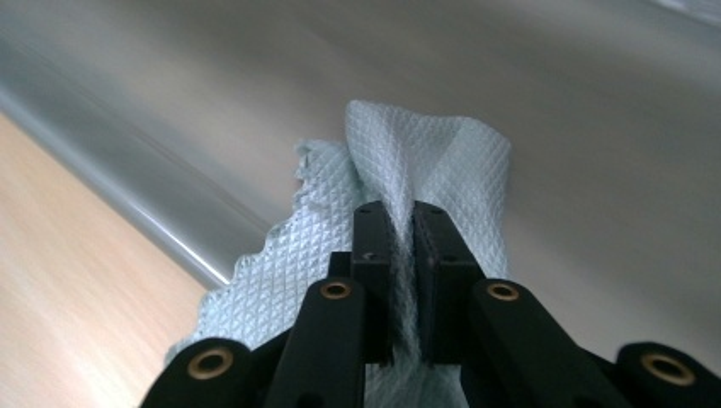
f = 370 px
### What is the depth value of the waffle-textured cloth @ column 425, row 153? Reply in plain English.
The waffle-textured cloth @ column 425, row 153 sits 119 millimeters from the camera.

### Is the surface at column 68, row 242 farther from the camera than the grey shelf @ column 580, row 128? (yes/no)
No.

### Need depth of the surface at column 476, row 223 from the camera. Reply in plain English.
The camera depth at the surface at column 476, row 223 is 103 millimeters.

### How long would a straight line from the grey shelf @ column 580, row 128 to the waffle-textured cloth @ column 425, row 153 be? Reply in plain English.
Going straight from the grey shelf @ column 580, row 128 to the waffle-textured cloth @ column 425, row 153 covers 75 millimeters.

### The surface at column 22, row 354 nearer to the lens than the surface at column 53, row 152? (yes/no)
Yes.

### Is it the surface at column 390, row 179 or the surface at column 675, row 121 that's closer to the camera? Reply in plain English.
Between the surface at column 675, row 121 and the surface at column 390, row 179, the nearer to the camera turns out to be the surface at column 390, row 179.

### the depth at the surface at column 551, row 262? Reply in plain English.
The surface at column 551, row 262 is at a depth of 119 millimeters.

